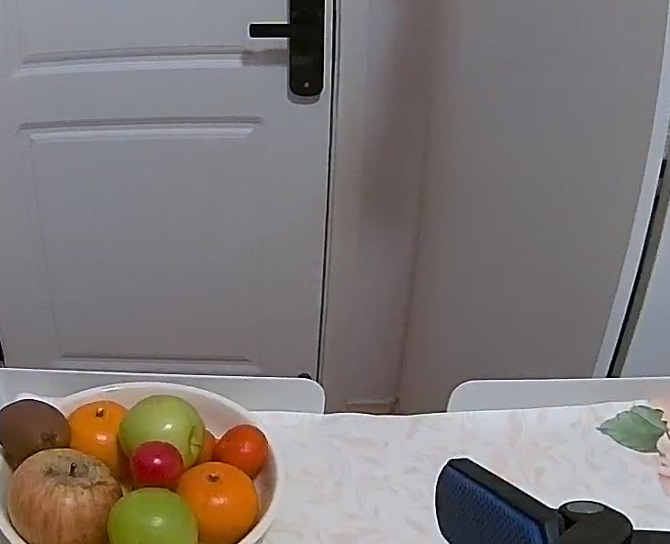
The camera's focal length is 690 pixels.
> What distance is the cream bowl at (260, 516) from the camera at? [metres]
0.419 m
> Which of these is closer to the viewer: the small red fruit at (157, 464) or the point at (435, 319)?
the small red fruit at (157, 464)
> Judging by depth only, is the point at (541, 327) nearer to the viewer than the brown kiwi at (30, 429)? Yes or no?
no
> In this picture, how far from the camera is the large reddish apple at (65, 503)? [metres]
0.355 m
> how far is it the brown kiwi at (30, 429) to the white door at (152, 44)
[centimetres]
100.5 cm
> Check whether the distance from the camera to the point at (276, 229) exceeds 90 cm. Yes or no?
yes
